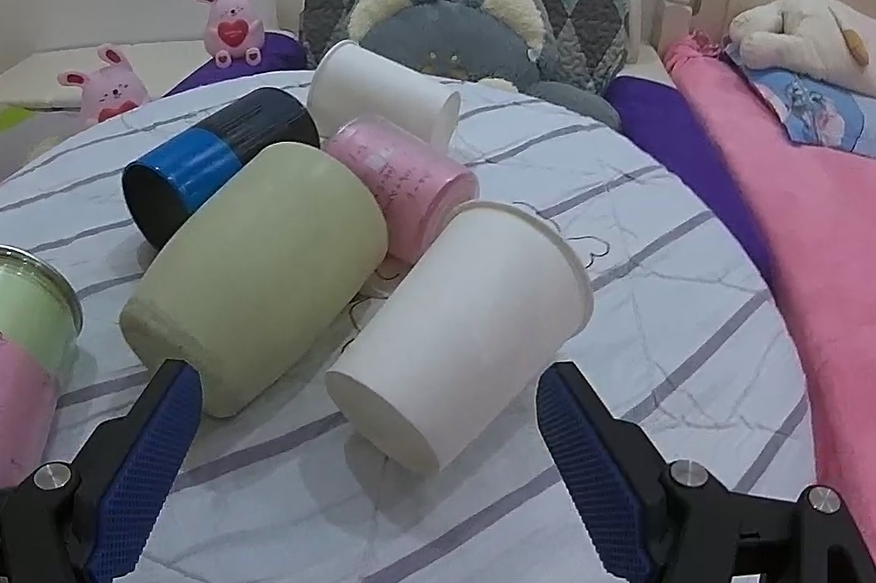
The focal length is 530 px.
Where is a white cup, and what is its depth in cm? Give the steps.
Position in the image: (493, 300)
Edges: (372, 442), (553, 229)
Apparent span = sqrt((553 - 372)**2 + (442 - 229)**2) = 280 px
True span ~ 9.7 cm
Distance from the camera = focal length * true span / apparent span = 530 * 9.7 / 280 = 18.4 cm
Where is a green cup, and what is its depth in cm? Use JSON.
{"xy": [244, 288], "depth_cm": 18.1}
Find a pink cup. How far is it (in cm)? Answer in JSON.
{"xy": [411, 180], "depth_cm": 24.0}
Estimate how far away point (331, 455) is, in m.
0.185
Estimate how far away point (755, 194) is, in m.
0.569
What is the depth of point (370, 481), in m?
0.175
